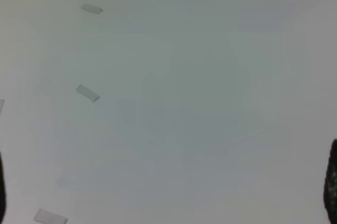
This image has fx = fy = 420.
[request] fingers to the little white tape strips located at (88, 93) how far
(A) 12.9 inches
(B) 6.5 inches
(C) 3.3 inches
[reply] (A)
